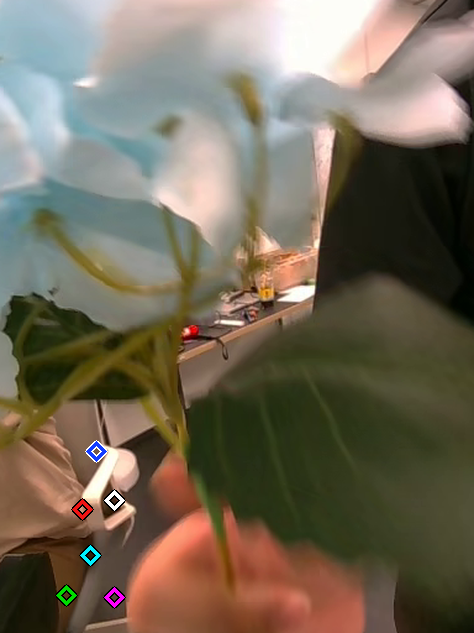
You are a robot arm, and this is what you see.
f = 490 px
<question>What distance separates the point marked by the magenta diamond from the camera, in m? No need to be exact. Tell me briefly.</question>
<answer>Around 1.68 metres.</answer>
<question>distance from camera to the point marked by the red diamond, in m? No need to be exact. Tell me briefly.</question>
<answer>I'd estimate 1.14 metres.</answer>
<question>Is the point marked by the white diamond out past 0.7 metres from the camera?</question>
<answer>yes</answer>
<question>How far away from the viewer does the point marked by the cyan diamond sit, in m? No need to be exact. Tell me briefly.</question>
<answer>Approximately 1.19 metres.</answer>
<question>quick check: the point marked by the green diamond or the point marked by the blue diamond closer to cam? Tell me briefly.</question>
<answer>Closer: the point marked by the green diamond</answer>
